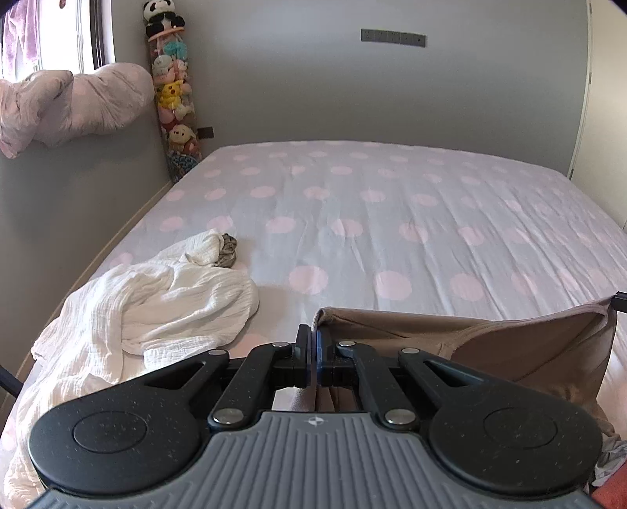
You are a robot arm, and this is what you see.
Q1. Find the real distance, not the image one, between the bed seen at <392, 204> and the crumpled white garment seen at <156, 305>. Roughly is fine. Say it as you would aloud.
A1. Fifty-nine centimetres.

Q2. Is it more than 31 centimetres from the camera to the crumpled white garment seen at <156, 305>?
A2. Yes.

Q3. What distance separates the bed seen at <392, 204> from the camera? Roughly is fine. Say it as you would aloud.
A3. Seventy-three centimetres.

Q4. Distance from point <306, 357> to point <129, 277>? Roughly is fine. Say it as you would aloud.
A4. Forty-two centimetres.

